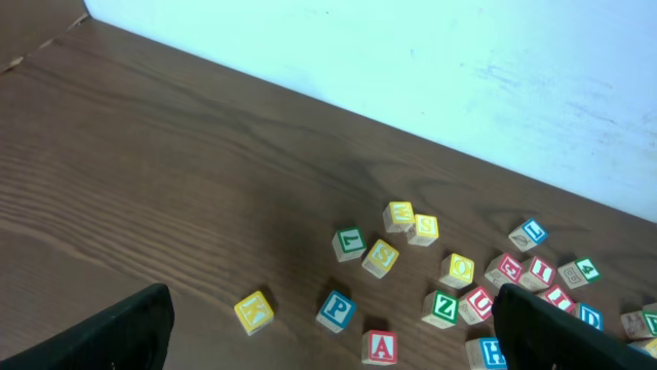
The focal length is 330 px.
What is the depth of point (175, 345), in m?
0.335
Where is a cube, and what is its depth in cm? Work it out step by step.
Location: (528, 235)
Edge pixels: (516, 245), (540, 226)
Size in the image = sqrt((540 - 516)^2 + (245 - 226)^2) = 31 px
Physical size: about 4.1 cm
Distance = focal length * physical size / size in the image = 330 * 4.1 / 31 = 43.6 cm
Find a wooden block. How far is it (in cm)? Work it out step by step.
Location: (380, 340)
Edge pixels: (362, 346), (396, 349)
Size in the image = sqrt((396 - 362)^2 + (349 - 346)^2) = 34 px
Physical size: about 3.5 cm
Distance = focal length * physical size / size in the image = 330 * 3.5 / 34 = 34.0 cm
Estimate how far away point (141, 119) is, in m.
0.471
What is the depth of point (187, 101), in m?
0.502
